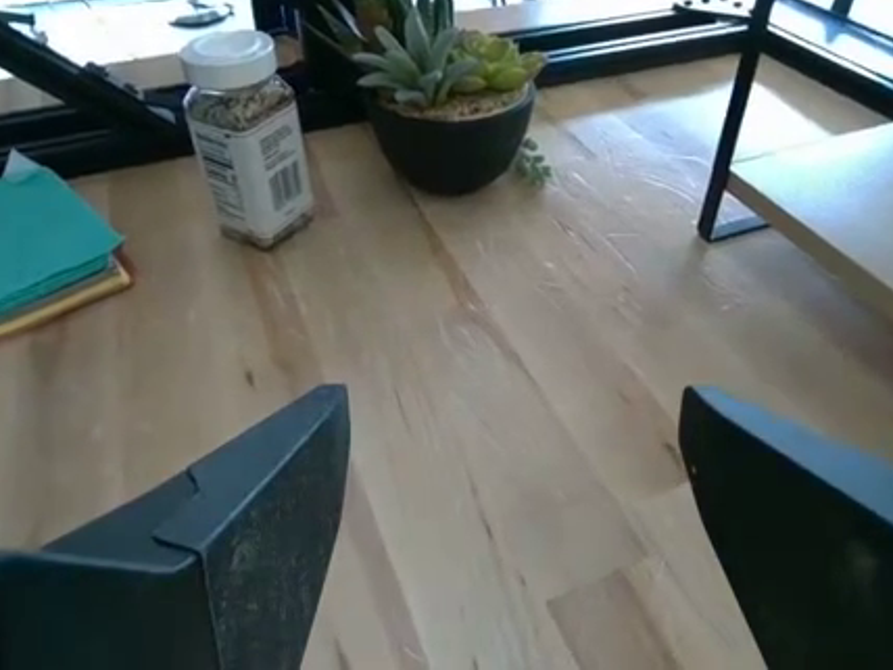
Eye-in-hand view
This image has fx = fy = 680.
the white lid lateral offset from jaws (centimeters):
11.7 left
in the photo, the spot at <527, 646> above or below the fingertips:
below
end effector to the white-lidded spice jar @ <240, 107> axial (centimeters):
23.9
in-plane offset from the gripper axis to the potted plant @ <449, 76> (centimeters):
1.4 left and 3.9 up
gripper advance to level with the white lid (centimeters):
23.5
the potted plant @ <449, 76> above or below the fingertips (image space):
above
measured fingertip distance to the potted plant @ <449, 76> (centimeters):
29.4
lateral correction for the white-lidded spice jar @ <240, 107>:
left
